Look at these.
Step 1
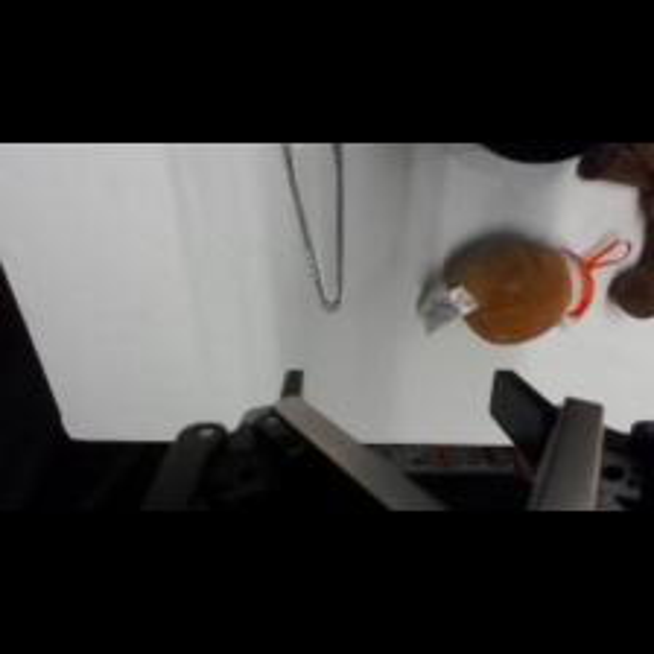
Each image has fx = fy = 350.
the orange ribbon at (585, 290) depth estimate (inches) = 13.3
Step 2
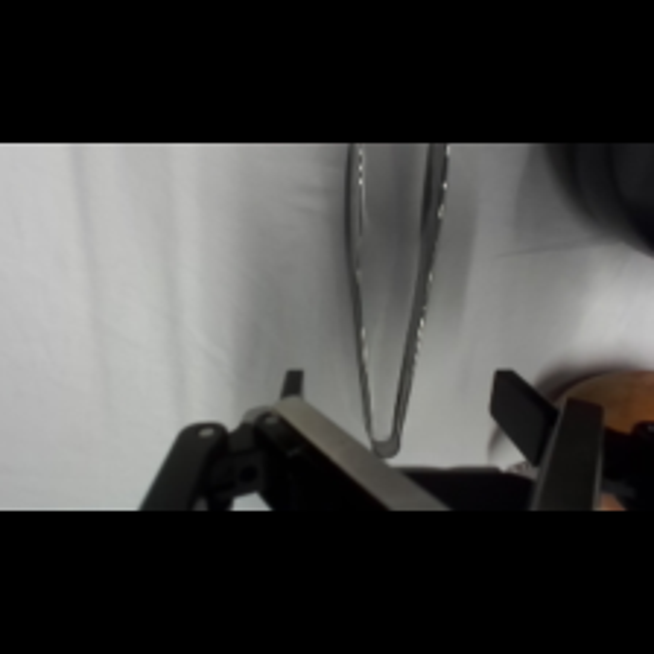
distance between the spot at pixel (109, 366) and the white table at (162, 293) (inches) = 2.8
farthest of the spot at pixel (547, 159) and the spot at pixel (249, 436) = spot at pixel (547, 159)
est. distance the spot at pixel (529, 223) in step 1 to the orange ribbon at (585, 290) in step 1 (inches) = 3.3
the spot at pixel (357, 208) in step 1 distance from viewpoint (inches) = 14.3
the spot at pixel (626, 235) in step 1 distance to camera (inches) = 14.0
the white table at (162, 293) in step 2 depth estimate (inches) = 9.9
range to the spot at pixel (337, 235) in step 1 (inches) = 14.7
